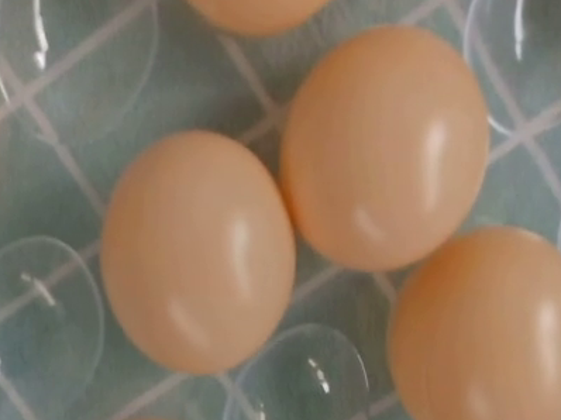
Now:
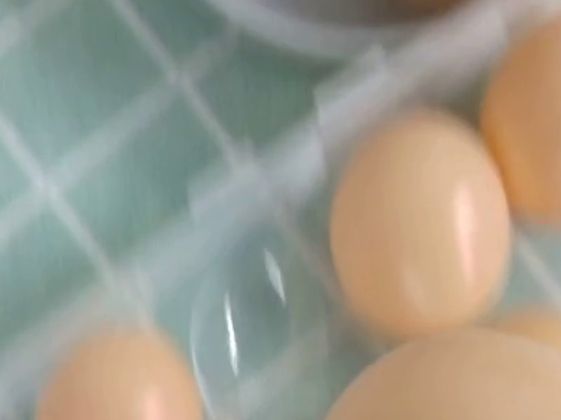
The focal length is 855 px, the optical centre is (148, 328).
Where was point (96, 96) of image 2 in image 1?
out of view
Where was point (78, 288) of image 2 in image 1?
out of view
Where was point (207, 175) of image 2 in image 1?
out of view
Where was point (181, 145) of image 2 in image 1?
out of view
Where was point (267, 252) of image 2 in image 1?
out of view
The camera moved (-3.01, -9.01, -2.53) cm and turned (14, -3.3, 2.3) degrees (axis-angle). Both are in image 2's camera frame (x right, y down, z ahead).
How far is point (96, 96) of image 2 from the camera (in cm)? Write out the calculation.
Same point in image 1: out of view, so can't triangulate
Depth ≈ 26.0 cm
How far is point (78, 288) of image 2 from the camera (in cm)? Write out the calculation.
Same point in image 1: out of view, so can't triangulate
Depth ≈ 25.7 cm
